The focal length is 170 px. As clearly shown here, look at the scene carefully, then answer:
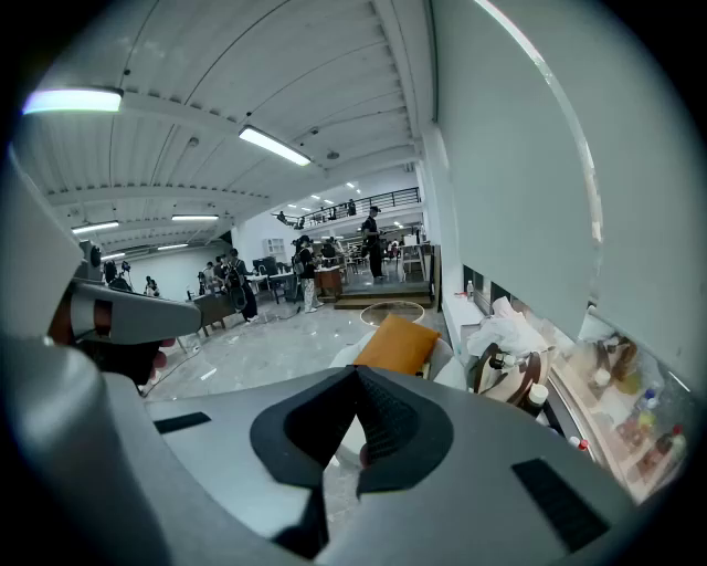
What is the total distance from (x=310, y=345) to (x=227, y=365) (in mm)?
1169

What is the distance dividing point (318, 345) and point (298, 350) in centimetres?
26.4

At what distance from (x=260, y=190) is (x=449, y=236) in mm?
4117

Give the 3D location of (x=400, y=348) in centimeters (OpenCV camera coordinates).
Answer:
(26.1, 38.6, 94.5)

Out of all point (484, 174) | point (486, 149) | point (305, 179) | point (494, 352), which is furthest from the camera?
point (305, 179)

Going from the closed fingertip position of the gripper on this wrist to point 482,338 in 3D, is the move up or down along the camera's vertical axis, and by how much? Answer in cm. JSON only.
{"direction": "down", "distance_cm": 17.1}

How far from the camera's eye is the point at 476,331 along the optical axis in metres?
0.705

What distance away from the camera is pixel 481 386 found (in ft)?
1.609

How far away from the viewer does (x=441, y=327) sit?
1958mm

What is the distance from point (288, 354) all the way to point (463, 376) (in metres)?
1.892

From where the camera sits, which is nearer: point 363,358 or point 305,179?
point 363,358

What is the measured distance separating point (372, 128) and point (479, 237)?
2.362m

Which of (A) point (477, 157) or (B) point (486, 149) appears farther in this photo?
(A) point (477, 157)

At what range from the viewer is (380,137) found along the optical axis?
2254 millimetres

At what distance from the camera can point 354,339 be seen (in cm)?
207.1

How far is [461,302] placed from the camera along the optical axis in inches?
63.23

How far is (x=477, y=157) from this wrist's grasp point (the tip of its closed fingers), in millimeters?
1290

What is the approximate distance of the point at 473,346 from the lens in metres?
0.598

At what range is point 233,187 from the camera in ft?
9.334

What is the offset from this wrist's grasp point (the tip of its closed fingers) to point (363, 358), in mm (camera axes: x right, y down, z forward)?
(53, 414, 887)

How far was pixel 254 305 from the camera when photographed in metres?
3.343

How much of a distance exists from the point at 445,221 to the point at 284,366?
2.480 meters

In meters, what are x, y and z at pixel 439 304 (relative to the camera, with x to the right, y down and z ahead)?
(1.239, 0.308, 2.360)

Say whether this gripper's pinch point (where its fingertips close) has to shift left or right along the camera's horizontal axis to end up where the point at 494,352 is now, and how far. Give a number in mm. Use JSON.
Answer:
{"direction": "right", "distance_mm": 512}

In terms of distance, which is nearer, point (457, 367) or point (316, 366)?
point (457, 367)

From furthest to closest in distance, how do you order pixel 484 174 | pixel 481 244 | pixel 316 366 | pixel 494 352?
pixel 316 366, pixel 481 244, pixel 484 174, pixel 494 352

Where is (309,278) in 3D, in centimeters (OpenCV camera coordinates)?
(-97.9, -12.6, 342.2)
